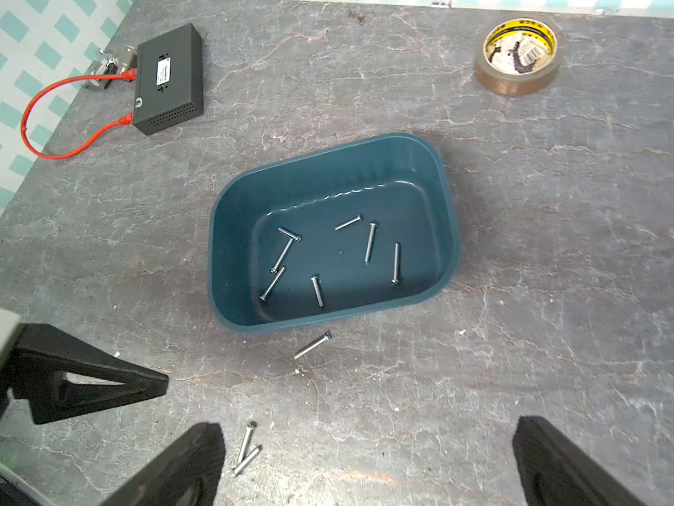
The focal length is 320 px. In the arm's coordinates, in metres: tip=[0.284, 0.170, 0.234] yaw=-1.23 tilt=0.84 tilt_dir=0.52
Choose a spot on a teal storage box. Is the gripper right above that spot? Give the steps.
Teal storage box: at (380, 177)
Where the gripper would land: (414, 410)
Gap right in the image ≈ -0.029 m
Gap up in the image ≈ 0.231 m
Image right, in the arm's axes = (cos(yaw), sin(yaw)) = (cos(-1.23), sin(-1.23)) = (0.334, -0.942)
Image up, in the arm's axes = (-sin(yaw), cos(yaw)) = (0.942, 0.334)
Move = gap right × image right + gap up × image up = -0.029 × (0.334, -0.942) + 0.231 × (0.942, 0.334) = (0.208, 0.104) m
Target = tip + move = (0.284, 0.170) + (0.208, 0.104) = (0.492, 0.274) m
Distance to move = √(0.208² + 0.104²) = 0.233 m
Lined up (within 0.02 m)? 0.233 ≥ 0.02, so no
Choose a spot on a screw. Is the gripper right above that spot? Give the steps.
Screw: at (373, 225)
Where the gripper would land: (414, 410)
Gap right in the image ≈ -0.040 m
Gap up in the image ≈ 0.181 m
Image right, in the arm's axes = (cos(yaw), sin(yaw)) = (cos(-1.23), sin(-1.23)) = (0.334, -0.942)
Image up, in the arm's axes = (-sin(yaw), cos(yaw)) = (0.942, 0.334)
Move = gap right × image right + gap up × image up = -0.040 × (0.334, -0.942) + 0.181 × (0.942, 0.334) = (0.157, 0.098) m
Target = tip + move = (0.284, 0.170) + (0.157, 0.098) = (0.441, 0.268) m
Distance to move = √(0.157² + 0.098²) = 0.185 m
Lined up (within 0.02 m)? 0.185 ≥ 0.02, so no
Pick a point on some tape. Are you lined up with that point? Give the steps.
Tape: at (521, 48)
Where the gripper would land: (414, 410)
Gap right in the image ≈ 0.141 m
Gap up in the image ≈ 0.370 m
Image right, in the arm's axes = (cos(yaw), sin(yaw)) = (cos(-1.23), sin(-1.23)) = (0.334, -0.942)
Image up, in the arm's axes = (-sin(yaw), cos(yaw)) = (0.942, 0.334)
Move = gap right × image right + gap up × image up = 0.141 × (0.334, -0.942) + 0.370 × (0.942, 0.334) = (0.396, -0.009) m
Target = tip + move = (0.284, 0.170) + (0.396, -0.009) = (0.680, 0.161) m
Distance to move = √(0.396² + (-0.009)²) = 0.396 m
Lined up (within 0.02 m)? 0.396 ≥ 0.02, so no
